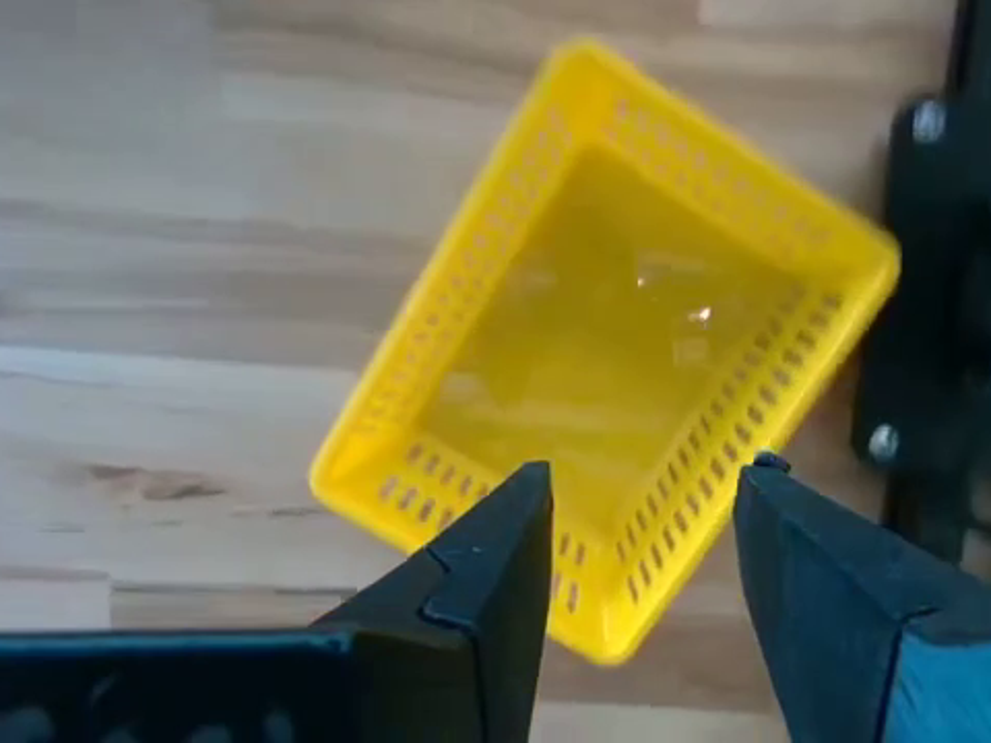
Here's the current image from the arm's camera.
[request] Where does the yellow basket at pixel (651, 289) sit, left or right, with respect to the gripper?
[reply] right
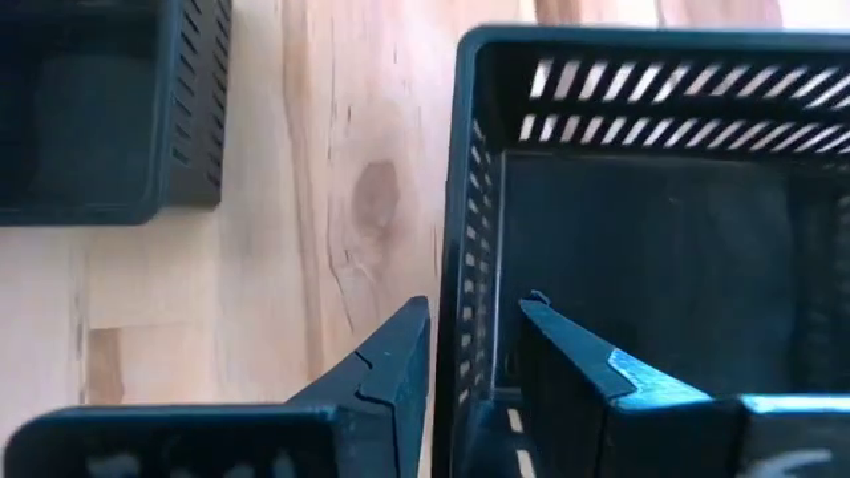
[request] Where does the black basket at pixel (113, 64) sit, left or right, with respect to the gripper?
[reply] left
